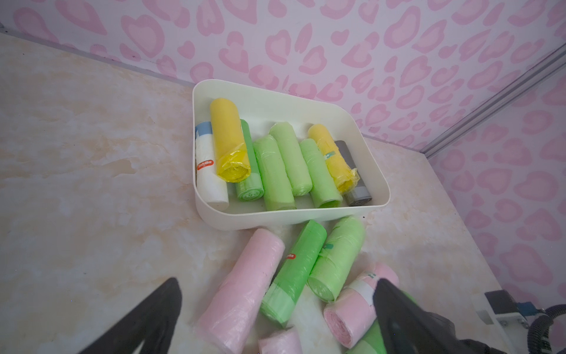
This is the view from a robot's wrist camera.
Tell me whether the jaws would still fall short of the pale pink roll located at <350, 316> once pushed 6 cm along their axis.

Yes.

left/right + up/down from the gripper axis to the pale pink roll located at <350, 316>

9.9 cm right, then 18.7 cm down.

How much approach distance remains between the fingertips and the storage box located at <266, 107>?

Approximately 38.7 cm.

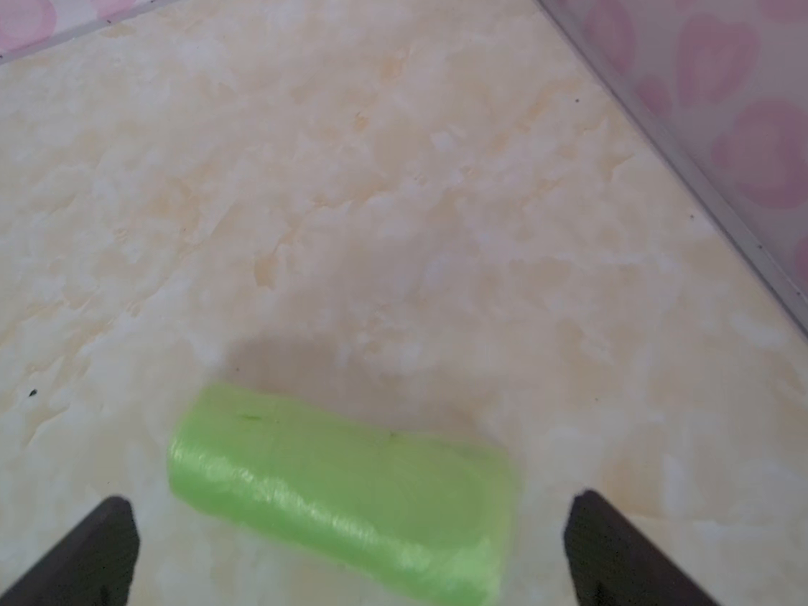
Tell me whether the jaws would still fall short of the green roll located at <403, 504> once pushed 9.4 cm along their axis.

No.

